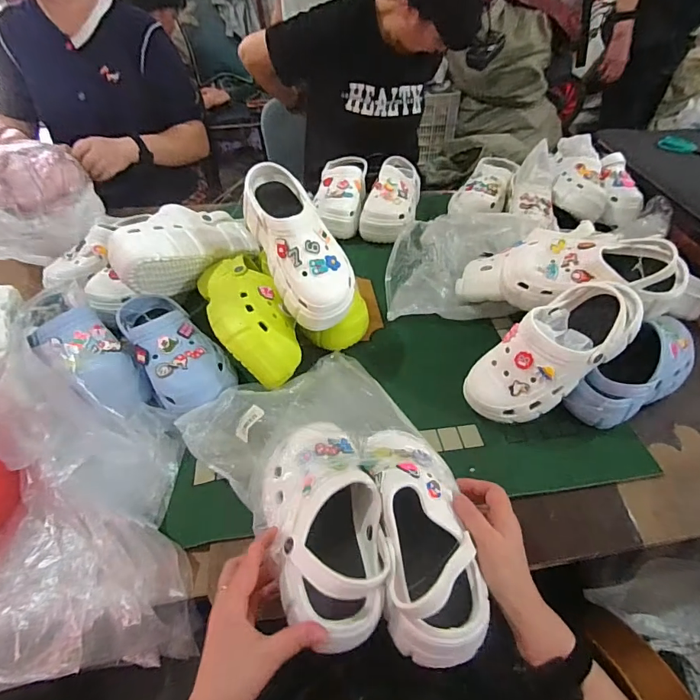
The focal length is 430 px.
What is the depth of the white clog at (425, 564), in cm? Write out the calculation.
Opposite edges: (415, 433), (446, 669)
Physical size ≈ 24.9 cm
Size in pixels = √((446 − 415)² + (669 − 433)²) = 238 px
Distance from the camera = focal length × physical size ÷ size in pixels = 430 × 24.9 ÷ 238 = 45.0 cm
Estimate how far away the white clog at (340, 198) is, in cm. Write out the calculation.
Opposite edges: (356, 156), (336, 238)
Physical size ≈ 19.5 cm
Size in pixels = √((356 − 336)² + (238 − 156)²) = 84 px
Distance from the camera = focal length × physical size ÷ size in pixels = 430 × 19.5 ÷ 84 = 99.8 cm
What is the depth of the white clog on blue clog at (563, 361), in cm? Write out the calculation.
Opposite edges: (477, 414), (630, 288)
Physical size ≈ 27.5 cm
Size in pixels = √((630 − 477)² + (414 − 288)²) = 198 px
Distance from the camera = focal length × physical size ÷ size in pixels = 430 × 27.5 ÷ 198 = 59.7 cm
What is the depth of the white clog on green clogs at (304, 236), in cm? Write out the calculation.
Opposite edges: (258, 163), (335, 326)
Physical size ≈ 26.9 cm
Size in pixels = √((335 − 258)² + (326 − 163)²) = 180 px
Distance from the camera = focal length × physical size ÷ size in pixels = 430 × 26.9 ÷ 180 = 64.3 cm
